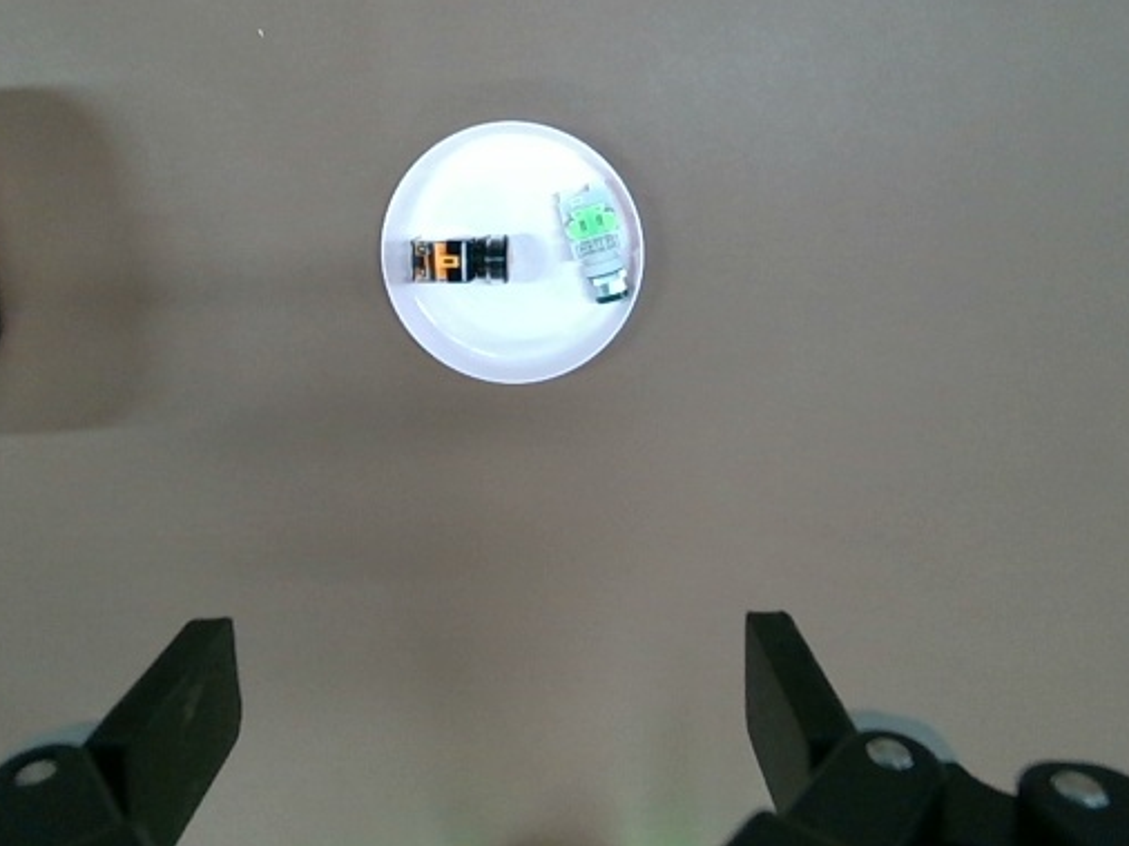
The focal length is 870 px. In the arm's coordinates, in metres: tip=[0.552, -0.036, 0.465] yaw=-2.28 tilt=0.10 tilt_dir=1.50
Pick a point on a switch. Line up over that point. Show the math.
Switch: pixel (460, 262)
Going straight down, the gripper lands at: (576, 286)
Error right in the image ≈ -0.078 m
Error up in the image ≈ 0.022 m
Image right, in the arm's axes = (cos(yaw), sin(yaw)) = (cos(-2.28), sin(-2.28)) = (-0.651, -0.759)
Image up, in the arm's axes = (-sin(yaw), cos(yaw)) = (0.759, -0.651)
Move = error right × image right + error up × image up = -0.078 × (-0.651, -0.759) + 0.022 × (0.759, -0.651) = (0.067, 0.045) m
Goal = tip + move = (0.552, -0.036) + (0.067, 0.045) = (0.619, 0.009) m
Distance to move = √(0.067² + 0.045²) = 0.081 m
Already lined up (within 0.02 m)? 0.081 ≥ 0.02, so no
